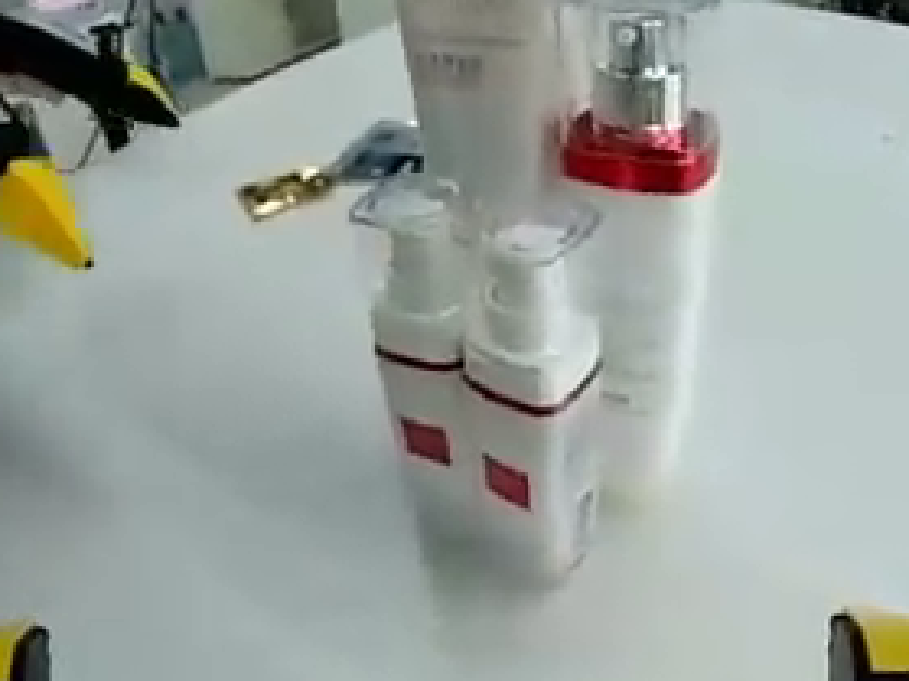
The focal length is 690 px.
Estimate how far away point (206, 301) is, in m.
0.379
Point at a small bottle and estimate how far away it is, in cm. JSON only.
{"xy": [529, 382], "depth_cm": 15.5}
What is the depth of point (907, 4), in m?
2.336
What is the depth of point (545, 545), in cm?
18.7
